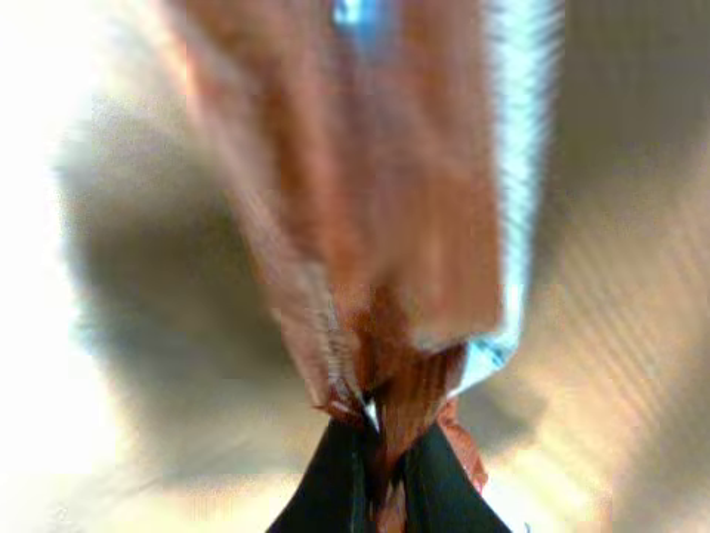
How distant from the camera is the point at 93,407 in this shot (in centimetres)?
8.1

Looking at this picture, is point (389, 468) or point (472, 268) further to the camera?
point (472, 268)

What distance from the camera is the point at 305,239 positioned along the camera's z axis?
7.6cm

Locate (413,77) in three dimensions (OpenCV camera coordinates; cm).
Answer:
(0.9, -2.8, 7.1)

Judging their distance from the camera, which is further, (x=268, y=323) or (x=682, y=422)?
(x=682, y=422)

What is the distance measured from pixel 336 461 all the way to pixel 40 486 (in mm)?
56

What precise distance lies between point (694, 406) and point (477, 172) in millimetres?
142

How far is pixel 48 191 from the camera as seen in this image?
63 millimetres

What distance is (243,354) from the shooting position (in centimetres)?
8.6

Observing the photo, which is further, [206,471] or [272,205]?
[206,471]

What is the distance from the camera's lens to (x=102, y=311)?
74mm

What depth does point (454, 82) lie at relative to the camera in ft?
0.242

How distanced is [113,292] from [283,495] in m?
0.063

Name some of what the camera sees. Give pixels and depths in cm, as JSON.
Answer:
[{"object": "blurred reddish-brown packet", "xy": [376, 222], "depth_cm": 8.0}]

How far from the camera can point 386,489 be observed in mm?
64

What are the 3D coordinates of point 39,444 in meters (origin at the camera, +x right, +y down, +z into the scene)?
(-0.053, 0.030, 0.081)

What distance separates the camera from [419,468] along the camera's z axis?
64 mm
